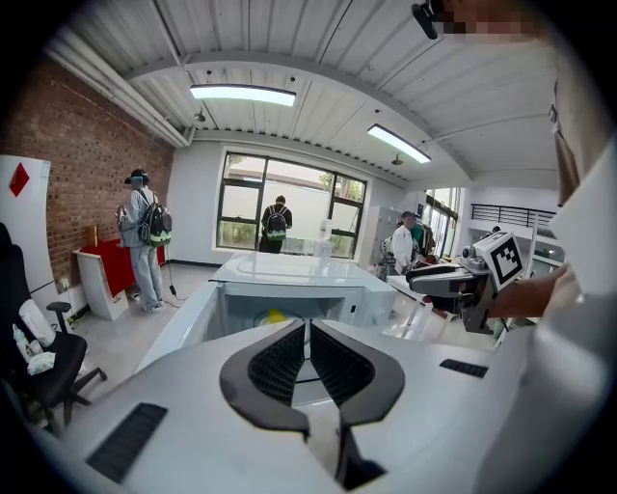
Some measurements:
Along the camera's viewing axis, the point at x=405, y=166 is 109 in out.
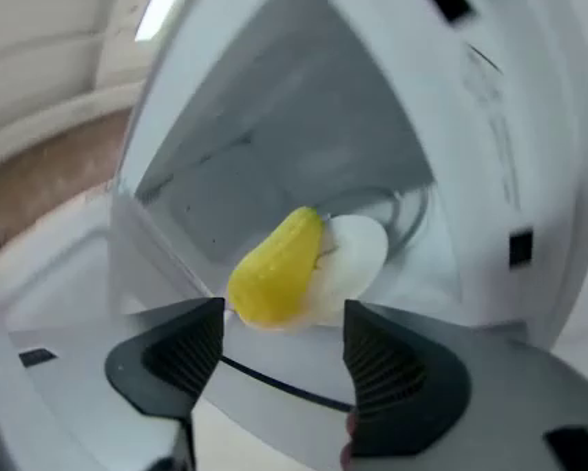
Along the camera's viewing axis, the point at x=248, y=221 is 14 in out.
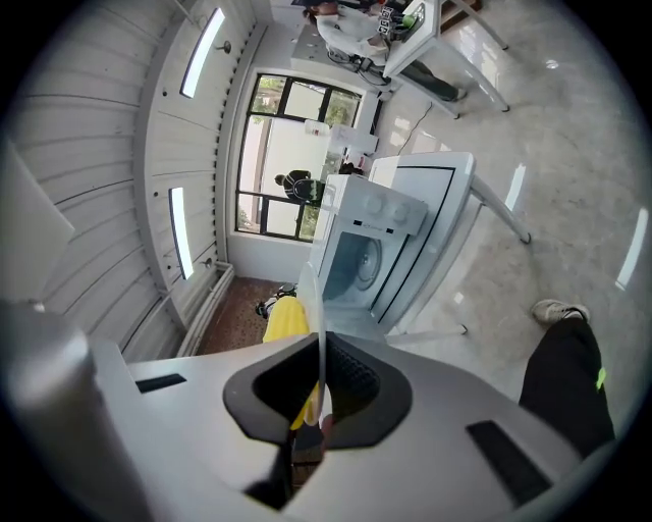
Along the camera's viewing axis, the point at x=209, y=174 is 88 in out.
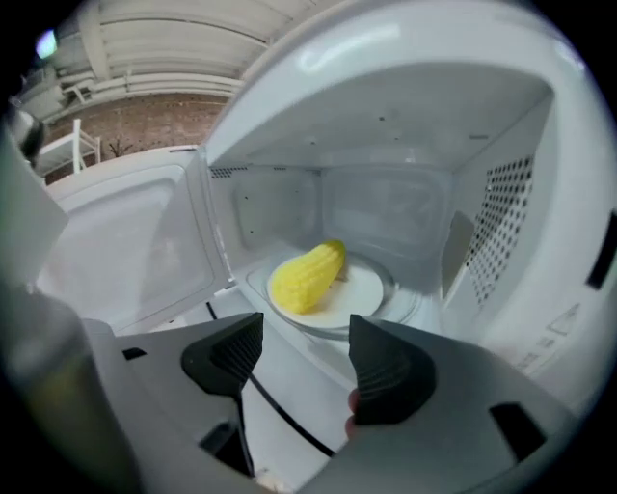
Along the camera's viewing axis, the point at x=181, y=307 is 7 in out.
